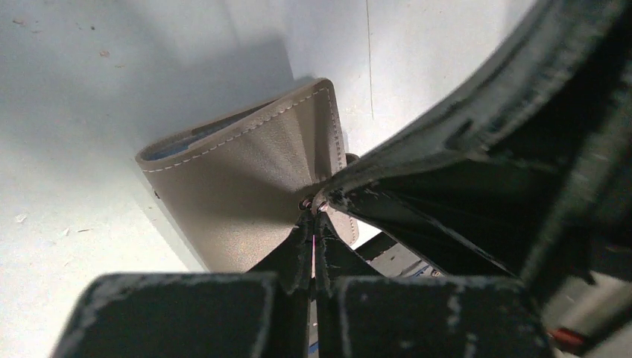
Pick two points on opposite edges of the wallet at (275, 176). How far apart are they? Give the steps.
Actual size ≈ 7.5 cm
Edges: (172, 216), (344, 151)
Size in the image = √((344 − 172)² + (216 − 151)²) = 184 px
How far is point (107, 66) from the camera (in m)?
0.10
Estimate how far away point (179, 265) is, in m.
0.15
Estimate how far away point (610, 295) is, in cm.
6.3
